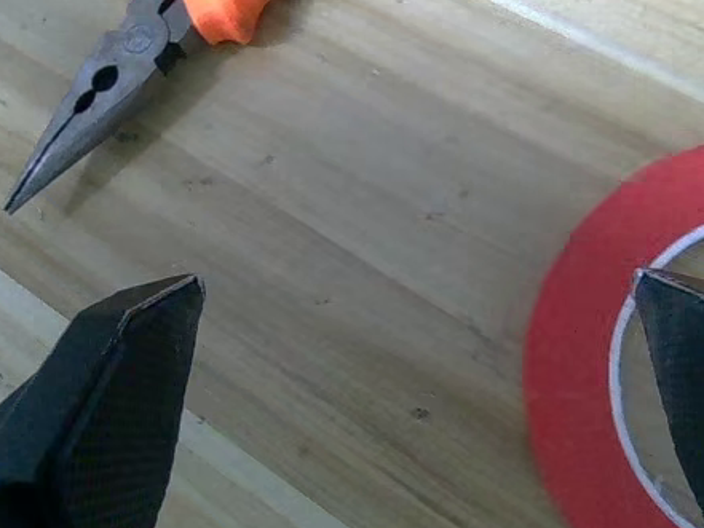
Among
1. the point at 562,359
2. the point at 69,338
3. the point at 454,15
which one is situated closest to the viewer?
the point at 69,338

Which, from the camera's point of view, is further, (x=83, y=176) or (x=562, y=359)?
(x=83, y=176)

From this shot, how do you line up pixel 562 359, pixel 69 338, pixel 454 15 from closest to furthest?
pixel 69 338, pixel 562 359, pixel 454 15

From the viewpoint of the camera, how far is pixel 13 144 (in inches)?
7.37

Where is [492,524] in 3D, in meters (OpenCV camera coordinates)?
(0.032, 0.059, 0.142)

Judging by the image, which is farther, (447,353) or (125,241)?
(125,241)

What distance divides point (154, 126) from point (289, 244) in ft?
0.177

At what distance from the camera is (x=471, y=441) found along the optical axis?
0.478ft

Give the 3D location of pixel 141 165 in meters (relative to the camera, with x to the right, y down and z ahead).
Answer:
(-0.059, -0.028, 0.176)

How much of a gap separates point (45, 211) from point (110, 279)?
3.1cm

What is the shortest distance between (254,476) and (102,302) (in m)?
0.088

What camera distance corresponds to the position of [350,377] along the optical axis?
154 mm

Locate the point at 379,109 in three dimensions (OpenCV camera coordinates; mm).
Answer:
(7, -41, 164)

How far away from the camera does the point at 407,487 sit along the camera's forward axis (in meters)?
0.147

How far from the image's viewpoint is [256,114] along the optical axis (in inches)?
6.74

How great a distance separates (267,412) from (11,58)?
0.444ft

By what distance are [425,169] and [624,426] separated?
2.96 inches

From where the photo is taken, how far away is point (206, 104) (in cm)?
17.5

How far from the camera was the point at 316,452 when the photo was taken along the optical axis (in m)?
0.153

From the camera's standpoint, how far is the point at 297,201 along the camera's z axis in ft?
0.540

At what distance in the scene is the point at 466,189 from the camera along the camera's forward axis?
156mm

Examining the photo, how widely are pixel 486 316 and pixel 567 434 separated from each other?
0.104 feet
